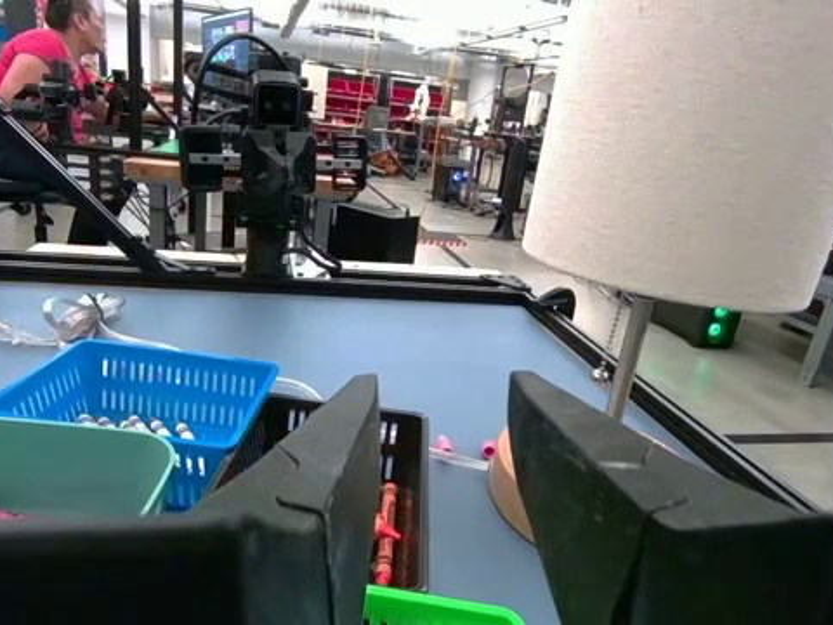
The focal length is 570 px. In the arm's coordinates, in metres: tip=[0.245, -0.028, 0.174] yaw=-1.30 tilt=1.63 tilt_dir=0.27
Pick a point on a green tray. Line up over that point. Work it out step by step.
Green tray: pixel (42, 467)
Where the gripper would land: below the image
Error right in the image: about -0.187 m
Error up in the image: about 0.179 m
Image right, in the arm's axes = (cos(yaw), sin(yaw)) = (cos(-1.30), sin(-1.30)) = (0.267, -0.964)
Image up, in the arm's axes = (-sin(yaw), cos(yaw)) = (0.964, 0.267)
Move = error right * image right + error up * image up = -0.187 * (0.267, -0.964) + 0.179 * (0.964, 0.267) = (0.123, 0.228) m
Goal = tip + move = (0.245, -0.028) + (0.123, 0.228) = (0.368, 0.200) m
Distance to move = sqrt(0.123^2 + 0.228^2) = 0.259 m
Lined up before the move (within 0.02 m)? 0.259 >= 0.02, so no
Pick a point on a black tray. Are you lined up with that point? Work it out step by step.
Black tray: pixel (405, 436)
Where the gripper would land: below the image
Error right in the image: about 0.019 m
Error up in the image: about 0.234 m
Image right, in the arm's axes = (cos(yaw), sin(yaw)) = (cos(-1.30), sin(-1.30)) = (0.267, -0.964)
Image up, in the arm's axes = (-sin(yaw), cos(yaw)) = (0.964, 0.267)
Move = error right * image right + error up * image up = 0.019 * (0.267, -0.964) + 0.234 * (0.964, 0.267) = (0.231, 0.044) m
Goal = tip + move = (0.245, -0.028) + (0.231, 0.044) = (0.476, 0.016) m
Distance to move = sqrt(0.231^2 + 0.044^2) = 0.235 m
Lined up (within 0.02 m)? 0.235 >= 0.02, so no
